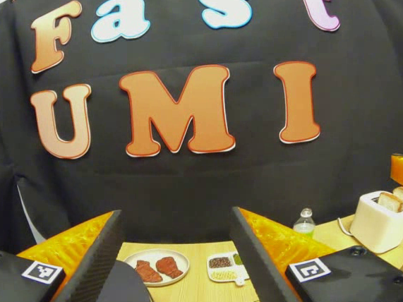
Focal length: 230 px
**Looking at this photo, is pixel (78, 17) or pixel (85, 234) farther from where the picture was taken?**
pixel (78, 17)

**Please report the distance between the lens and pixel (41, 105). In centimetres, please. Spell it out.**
seventy-one centimetres

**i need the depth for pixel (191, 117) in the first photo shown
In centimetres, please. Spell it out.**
sixty-nine centimetres

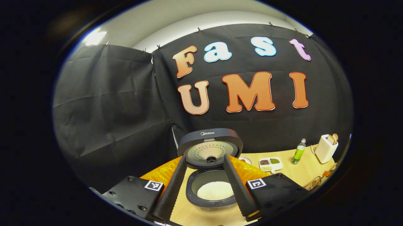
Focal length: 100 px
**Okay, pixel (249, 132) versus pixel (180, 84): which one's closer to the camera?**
pixel (249, 132)

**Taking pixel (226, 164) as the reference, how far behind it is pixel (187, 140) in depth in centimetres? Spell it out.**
fourteen centimetres

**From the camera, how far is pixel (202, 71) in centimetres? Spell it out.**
seventy-five centimetres

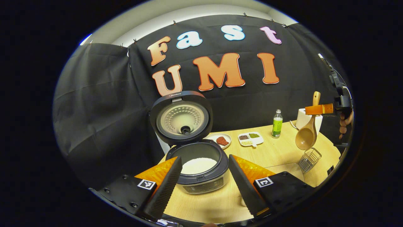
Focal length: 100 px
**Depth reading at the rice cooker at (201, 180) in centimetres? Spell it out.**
twenty-two centimetres

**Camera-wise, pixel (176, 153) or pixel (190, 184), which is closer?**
pixel (190, 184)

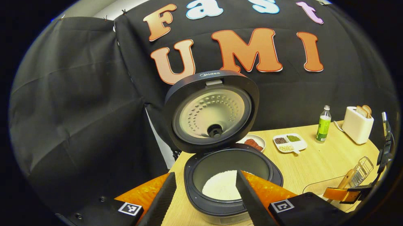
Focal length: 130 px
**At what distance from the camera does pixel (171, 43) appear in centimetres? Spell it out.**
seventy centimetres

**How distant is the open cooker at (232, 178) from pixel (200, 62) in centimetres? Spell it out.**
sixty-seven centimetres

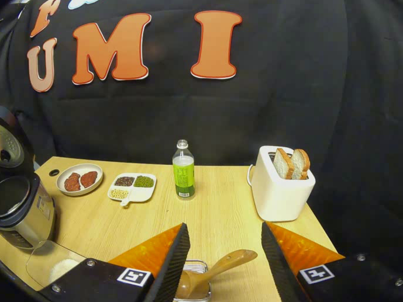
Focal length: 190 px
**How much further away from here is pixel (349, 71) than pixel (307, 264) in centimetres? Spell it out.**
forty-seven centimetres

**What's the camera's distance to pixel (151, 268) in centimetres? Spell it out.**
eight centimetres

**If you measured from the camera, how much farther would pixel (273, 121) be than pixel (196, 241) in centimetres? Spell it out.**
twenty-seven centimetres

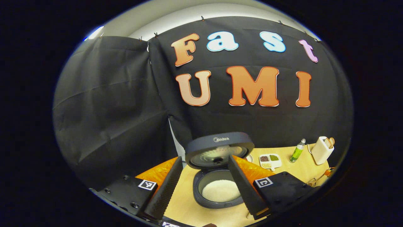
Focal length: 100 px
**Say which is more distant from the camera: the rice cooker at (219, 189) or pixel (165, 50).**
pixel (165, 50)

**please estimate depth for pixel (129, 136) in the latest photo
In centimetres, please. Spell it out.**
fifty-seven centimetres

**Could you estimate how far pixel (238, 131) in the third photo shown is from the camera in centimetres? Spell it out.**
seventy-five centimetres

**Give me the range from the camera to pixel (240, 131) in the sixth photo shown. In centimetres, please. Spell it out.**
seventy-four centimetres

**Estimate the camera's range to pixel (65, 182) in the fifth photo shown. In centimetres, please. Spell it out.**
fifty-seven centimetres

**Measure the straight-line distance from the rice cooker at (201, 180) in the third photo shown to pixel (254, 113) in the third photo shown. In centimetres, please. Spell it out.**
sixty-nine centimetres

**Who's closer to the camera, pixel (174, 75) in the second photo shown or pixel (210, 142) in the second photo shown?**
pixel (210, 142) in the second photo shown

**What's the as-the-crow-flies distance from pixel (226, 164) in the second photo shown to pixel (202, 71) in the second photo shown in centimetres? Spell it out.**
seventy-nine centimetres

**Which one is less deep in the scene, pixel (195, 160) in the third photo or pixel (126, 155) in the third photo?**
pixel (195, 160) in the third photo

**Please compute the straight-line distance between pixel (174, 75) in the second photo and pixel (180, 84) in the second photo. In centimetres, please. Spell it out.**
fourteen centimetres

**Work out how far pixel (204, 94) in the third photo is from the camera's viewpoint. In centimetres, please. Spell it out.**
seventy-seven centimetres

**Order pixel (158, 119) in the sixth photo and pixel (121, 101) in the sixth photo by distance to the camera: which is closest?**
pixel (121, 101) in the sixth photo

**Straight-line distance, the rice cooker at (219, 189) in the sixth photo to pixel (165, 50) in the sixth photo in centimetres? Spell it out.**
one hundred twenty-four centimetres

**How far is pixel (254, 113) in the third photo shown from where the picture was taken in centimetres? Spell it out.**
seventy-two centimetres

